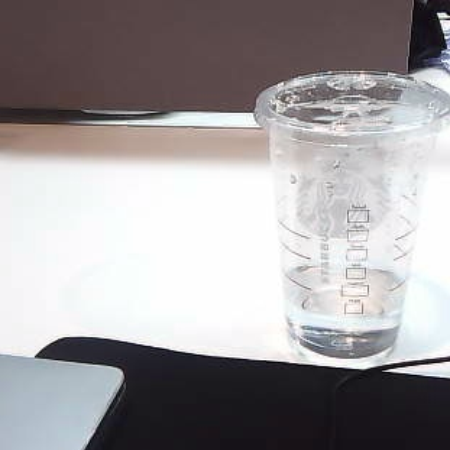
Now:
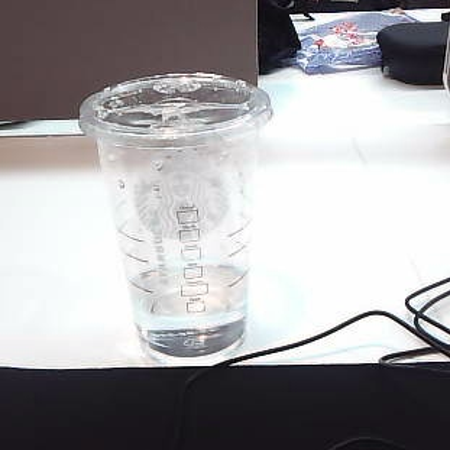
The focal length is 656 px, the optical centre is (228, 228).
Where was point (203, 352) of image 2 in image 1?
[352, 355]
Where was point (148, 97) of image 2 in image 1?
[323, 93]
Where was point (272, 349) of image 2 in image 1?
[428, 359]
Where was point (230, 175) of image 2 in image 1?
[404, 178]
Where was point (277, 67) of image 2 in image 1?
[420, 66]
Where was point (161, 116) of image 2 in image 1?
[341, 113]
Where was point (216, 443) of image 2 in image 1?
[373, 449]
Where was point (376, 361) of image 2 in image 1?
out of view
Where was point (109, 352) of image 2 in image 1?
[258, 344]
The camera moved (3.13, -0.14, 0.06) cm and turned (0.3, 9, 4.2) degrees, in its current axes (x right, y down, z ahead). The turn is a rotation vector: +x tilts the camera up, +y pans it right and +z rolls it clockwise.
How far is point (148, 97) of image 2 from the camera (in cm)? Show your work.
Match in image 1: (323, 93)
Lens distortion: small
Corrected for the turn = (323, 93) rotated by (-0.3, -9, -4.2) degrees = (209, 95)
Disparity in x = 209 − 148 = 61 px
Pixels from centre = 209 − 228 = -19 px
Depth = (focal length × move right − pixels from centre × move ahead) ÷ disparity = (656 × 3.13 − (-19) × 0.06) ÷ 61 = (2053.28 − (-1.14)) ÷ 61 = 2054.42 ÷ 61 = 33.7 cm
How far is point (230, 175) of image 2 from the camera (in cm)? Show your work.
Match in image 1: (404, 178)
Lens distortion: small
Corrected for the turn = (404, 178) rotated by (-0.3, -9, -4.2) degrees = (293, 174)
Disparity in x = 293 − 230 = 63 px
Pixels from centre = 293 − 228 = 65 px
Depth = (focal length × move right − pixels from centre × move ahead) ÷ disparity = (656 × 3.13 − 65 × 0.06) ÷ 63 = (2053.28 − 3.9) ÷ 63 = 2049.38 ÷ 63 = 32.5 cm
